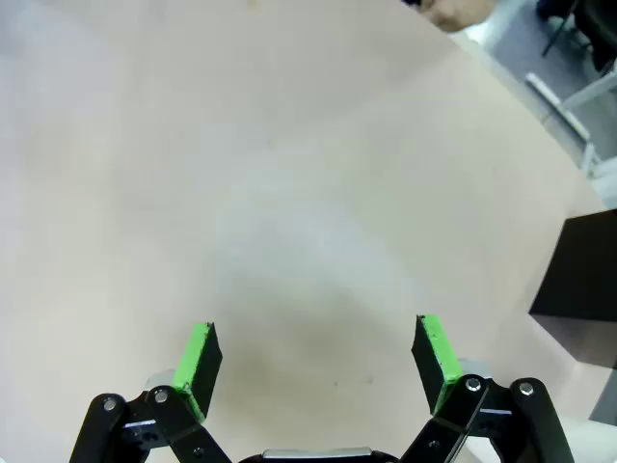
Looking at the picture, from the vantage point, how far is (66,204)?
227 mm

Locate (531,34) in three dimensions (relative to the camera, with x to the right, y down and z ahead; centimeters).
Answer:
(136.3, -125.9, 157.8)

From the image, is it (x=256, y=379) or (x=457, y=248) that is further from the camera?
(x=457, y=248)

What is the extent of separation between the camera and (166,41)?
0.816 feet

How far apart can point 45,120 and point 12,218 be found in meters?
0.088

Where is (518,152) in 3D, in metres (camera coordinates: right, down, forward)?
(0.199, -0.083, 0.288)

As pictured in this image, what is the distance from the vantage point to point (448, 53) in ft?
0.940

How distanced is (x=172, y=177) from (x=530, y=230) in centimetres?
30.9

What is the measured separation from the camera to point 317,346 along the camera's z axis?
0.806 ft

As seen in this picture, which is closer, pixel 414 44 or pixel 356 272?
pixel 356 272

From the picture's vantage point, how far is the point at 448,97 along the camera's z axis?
28.1 centimetres

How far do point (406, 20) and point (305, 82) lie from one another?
0.130m

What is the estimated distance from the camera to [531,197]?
11.26 inches

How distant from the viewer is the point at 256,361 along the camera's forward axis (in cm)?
23.9

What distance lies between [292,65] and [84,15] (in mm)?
218

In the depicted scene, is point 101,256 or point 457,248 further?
point 457,248

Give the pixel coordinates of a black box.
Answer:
(583, 280)

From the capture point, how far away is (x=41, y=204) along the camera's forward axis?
8.80 inches
